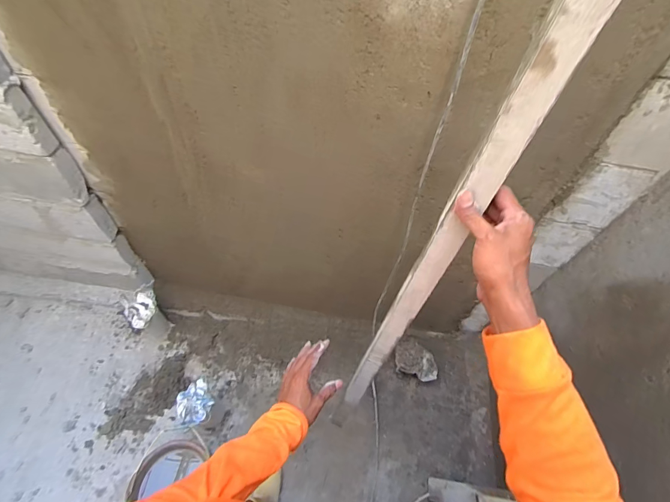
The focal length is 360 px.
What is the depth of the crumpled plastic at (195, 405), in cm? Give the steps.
Endpoints: (197, 379), (197, 424)
Actual span ~ 15.3 cm
Apparent span = 424 - 379 = 45 px
Distance = focal length * actual span / apparent span = 360 * 15.3 / 45 = 122.4 cm
